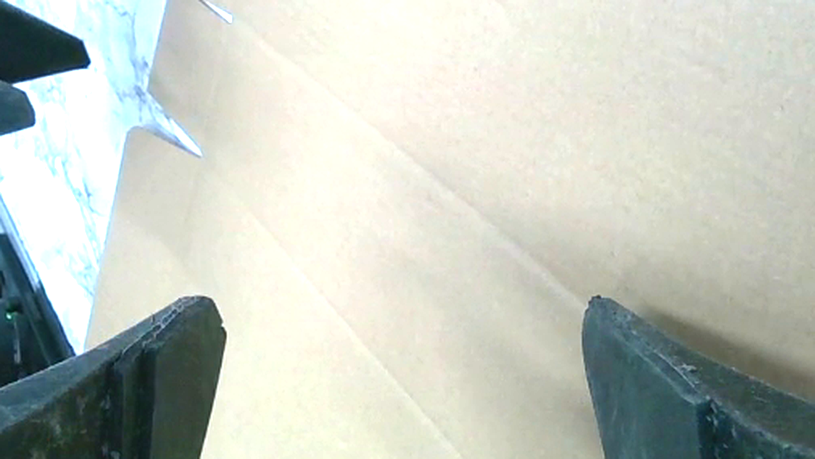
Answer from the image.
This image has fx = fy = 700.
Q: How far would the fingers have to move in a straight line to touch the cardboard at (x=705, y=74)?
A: 0.080m away.
